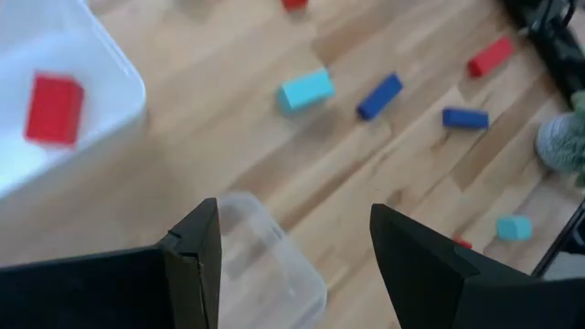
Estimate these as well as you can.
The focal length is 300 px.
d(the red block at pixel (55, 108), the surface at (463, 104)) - 50.9 cm
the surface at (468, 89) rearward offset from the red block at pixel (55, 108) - 19.8 cm
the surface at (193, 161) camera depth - 31.8 cm
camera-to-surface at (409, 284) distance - 8.0 cm
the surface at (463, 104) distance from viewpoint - 44.9 cm
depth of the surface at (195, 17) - 33.0 cm
